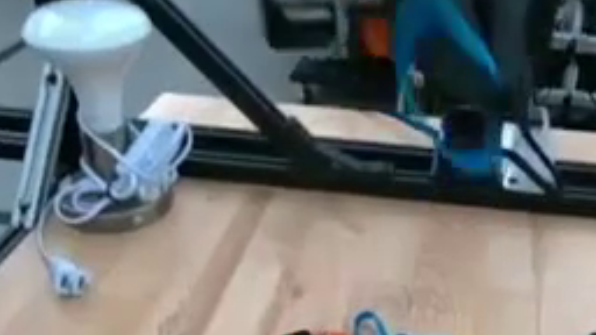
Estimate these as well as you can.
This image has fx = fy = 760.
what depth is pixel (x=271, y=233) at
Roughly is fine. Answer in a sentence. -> Relative to the camera, pixel (x=271, y=233) sits at a depth of 640 millimeters.
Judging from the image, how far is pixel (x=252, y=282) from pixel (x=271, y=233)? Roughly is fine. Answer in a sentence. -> The vector from pixel (x=252, y=282) to pixel (x=271, y=233) has a length of 70 millimeters.
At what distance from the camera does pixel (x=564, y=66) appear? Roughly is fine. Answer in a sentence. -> From where the picture was taken, pixel (x=564, y=66) is about 2249 millimeters away.
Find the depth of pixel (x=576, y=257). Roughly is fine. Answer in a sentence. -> In this image, the depth of pixel (x=576, y=257) is roughly 600 millimeters.
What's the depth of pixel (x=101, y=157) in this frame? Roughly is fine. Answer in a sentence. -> The camera is separated from pixel (x=101, y=157) by 638 millimeters.
